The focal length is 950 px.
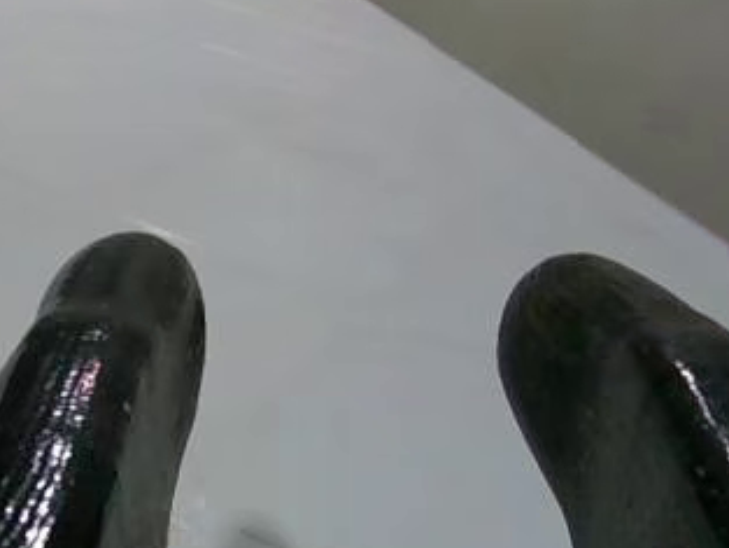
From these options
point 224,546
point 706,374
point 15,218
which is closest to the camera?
point 706,374

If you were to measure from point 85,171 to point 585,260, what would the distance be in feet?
0.934

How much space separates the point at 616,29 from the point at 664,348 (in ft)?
2.617

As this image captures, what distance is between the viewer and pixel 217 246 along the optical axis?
0.324 meters

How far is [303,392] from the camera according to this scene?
0.841 ft

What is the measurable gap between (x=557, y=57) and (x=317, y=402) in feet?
2.157

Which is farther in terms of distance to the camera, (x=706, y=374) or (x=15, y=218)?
(x=15, y=218)

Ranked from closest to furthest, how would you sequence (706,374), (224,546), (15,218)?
(706,374)
(224,546)
(15,218)

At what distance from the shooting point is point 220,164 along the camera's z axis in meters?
0.392

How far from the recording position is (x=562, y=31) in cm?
83.9

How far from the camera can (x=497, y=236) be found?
402 mm

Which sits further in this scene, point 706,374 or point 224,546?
point 224,546

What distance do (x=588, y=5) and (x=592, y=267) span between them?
786mm

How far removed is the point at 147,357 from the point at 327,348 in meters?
0.208

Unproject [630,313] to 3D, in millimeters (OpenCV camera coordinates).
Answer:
(23, 3, 85)

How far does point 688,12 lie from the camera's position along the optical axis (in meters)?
0.798

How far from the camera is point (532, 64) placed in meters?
0.856

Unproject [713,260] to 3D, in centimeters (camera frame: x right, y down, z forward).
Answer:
(15.8, -0.7, 44.6)

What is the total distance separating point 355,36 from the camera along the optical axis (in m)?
0.747

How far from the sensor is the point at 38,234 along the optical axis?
29.7 centimetres

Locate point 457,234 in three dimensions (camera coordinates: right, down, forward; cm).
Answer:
(3.7, -1.7, 39.1)

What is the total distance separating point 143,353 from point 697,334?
4.5cm
